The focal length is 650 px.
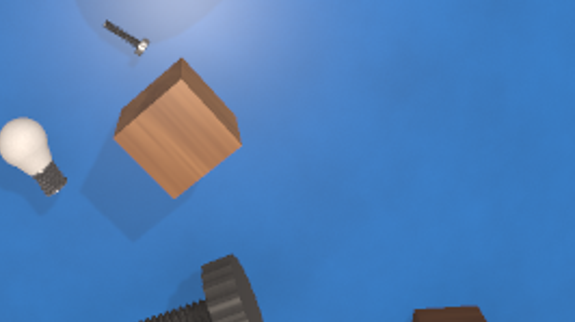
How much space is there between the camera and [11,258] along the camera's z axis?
0.945 feet

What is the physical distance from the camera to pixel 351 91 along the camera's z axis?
28.0 cm

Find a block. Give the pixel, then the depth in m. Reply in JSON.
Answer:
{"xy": [178, 128], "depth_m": 0.240}

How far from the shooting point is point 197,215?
11.52 inches

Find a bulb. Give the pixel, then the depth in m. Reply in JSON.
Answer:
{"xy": [31, 154], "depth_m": 0.250}

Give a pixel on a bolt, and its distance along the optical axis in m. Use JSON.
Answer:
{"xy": [128, 37], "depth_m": 0.252}

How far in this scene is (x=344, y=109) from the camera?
28.3 cm

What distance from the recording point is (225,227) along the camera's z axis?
29.7 cm
